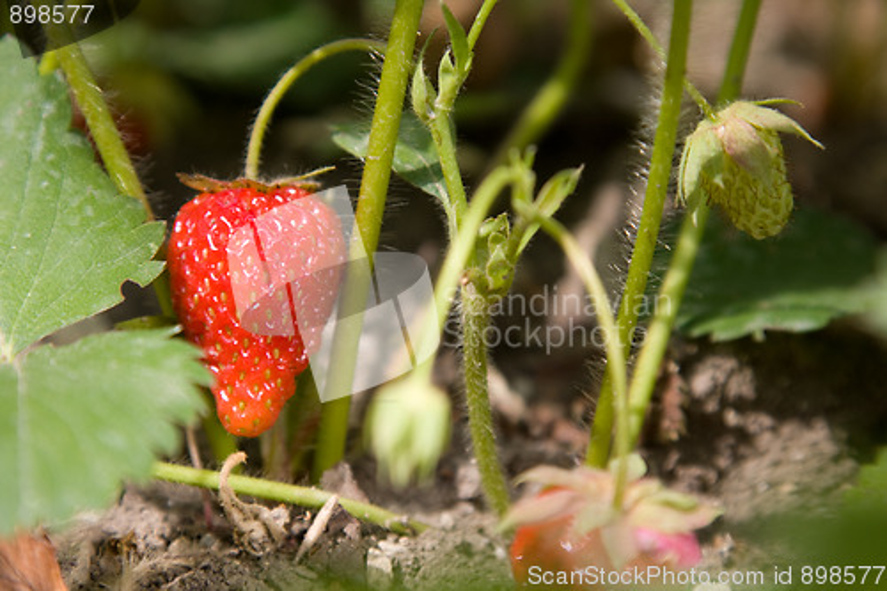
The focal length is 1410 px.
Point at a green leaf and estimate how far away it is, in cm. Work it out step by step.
Location: (777, 277)
Edge pixels: (682, 304), (875, 254)
Size in the image = √((875 - 682)² + (304 - 254)²) = 199 px
Physical size ≈ 4.0 cm
Distance = focal length · physical size / size in the image = 1410 · 4.0 / 199 = 28.3 cm
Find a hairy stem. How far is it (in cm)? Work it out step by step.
Location: (609, 339)
Edge pixels: (563, 226), (620, 503)
Size in the image = √((620 - 563)² + (503 - 226)²) = 283 px
Physical size ≈ 3.8 cm
Distance = focal length · physical size / size in the image = 1410 · 3.8 / 283 = 18.9 cm
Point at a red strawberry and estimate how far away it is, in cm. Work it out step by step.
Location: (254, 290)
Edge pixels: (249, 435), (256, 183)
Size in the image = √((256 - 249)² + (435 - 183)²) = 252 px
Physical size ≈ 4.0 cm
Distance = focal length · physical size / size in the image = 1410 · 4.0 / 252 = 22.4 cm
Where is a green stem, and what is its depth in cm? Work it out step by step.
Location: (470, 336)
Edge pixels: (481, 183), (499, 513)
Size in the image = √((499 - 481)² + (513 - 183)²) = 330 px
Physical size ≈ 5.1 cm
Distance = focal length · physical size / size in the image = 1410 · 5.1 / 330 = 21.8 cm
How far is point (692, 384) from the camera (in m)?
0.267
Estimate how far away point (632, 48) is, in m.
0.374
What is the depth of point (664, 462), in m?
0.261
